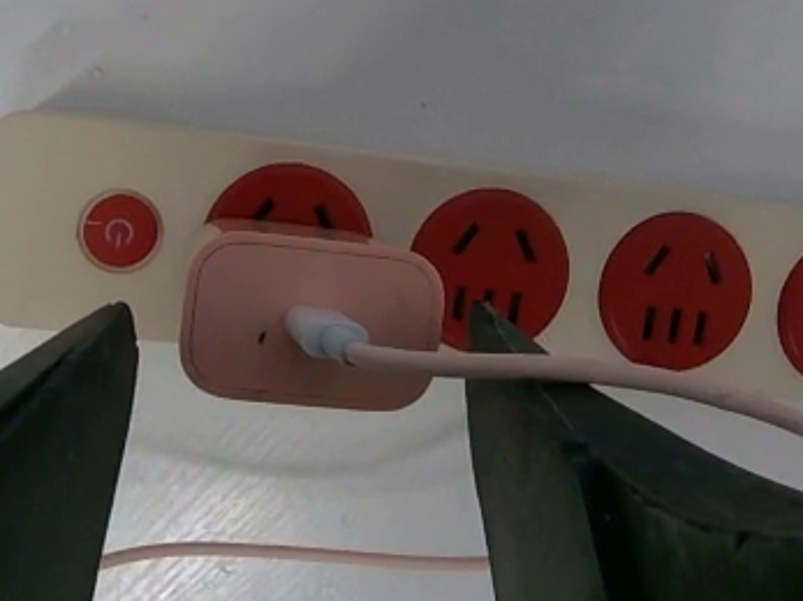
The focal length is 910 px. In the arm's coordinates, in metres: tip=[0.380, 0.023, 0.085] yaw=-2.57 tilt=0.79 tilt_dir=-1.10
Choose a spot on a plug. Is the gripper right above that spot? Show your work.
Plug: at (255, 271)
Where the gripper would land: (295, 334)
Gap right in the image ≈ -0.006 m
Gap up in the image ≈ 0.011 m
Image right, in the arm's axes = (cos(yaw), sin(yaw)) = (cos(-2.57), sin(-2.57)) = (-0.841, -0.541)
Image up, in the arm's axes = (-sin(yaw), cos(yaw)) = (0.541, -0.841)
Move = gap right × image right + gap up × image up = -0.006 × (-0.841, -0.541) + 0.011 × (0.541, -0.841) = (0.011, -0.006) m
Goal = tip + move = (0.380, 0.023) + (0.011, -0.006) = (0.391, 0.017) m
Distance to move = √(0.011² + (-0.006)²) = 0.013 m
Lined up (within 0.02 m)? 0.013 < 0.02, so yes
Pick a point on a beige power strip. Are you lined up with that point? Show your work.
Beige power strip: at (70, 186)
Where the gripper would land: (295, 334)
Gap right in the image ≈ -0.043 m
Gap up in the image ≈ 0.022 m
Image right, in the arm's axes = (cos(yaw), sin(yaw)) = (cos(-2.57), sin(-2.57)) = (-0.841, -0.541)
Image up, in the arm's axes = (-sin(yaw), cos(yaw)) = (0.541, -0.841)
Move = gap right × image right + gap up × image up = -0.043 × (-0.841, -0.541) + 0.022 × (0.541, -0.841) = (0.048, 0.005) m
Goal = tip + move = (0.380, 0.023) + (0.048, 0.005) = (0.428, 0.028) m
Distance to move = √(0.048² + 0.005²) = 0.048 m
Lined up (within 0.02 m)? 0.048 ≥ 0.02, so no
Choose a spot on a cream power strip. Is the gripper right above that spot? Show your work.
Cream power strip: at (769, 297)
Where the gripper would land: (295, 334)
Gap right in the image ≈ 0.115 m
Gap up in the image ≈ -0.004 m
Image right, in the arm's axes = (cos(yaw), sin(yaw)) = (cos(-2.57), sin(-2.57)) = (-0.841, -0.541)
Image up, in the arm's axes = (-sin(yaw), cos(yaw)) = (0.541, -0.841)
Move = gap right × image right + gap up × image up = 0.115 × (-0.841, -0.541) + (-0.004) × (0.541, -0.841) = (-0.099, -0.059) m
Goal = tip + move = (0.380, 0.023) + (-0.099, -0.059) = (0.281, -0.036) m
Distance to move = √((-0.099)² + (-0.059)²) = 0.115 m
Lined up (within 0.02 m)? 0.115 ≥ 0.02, so no
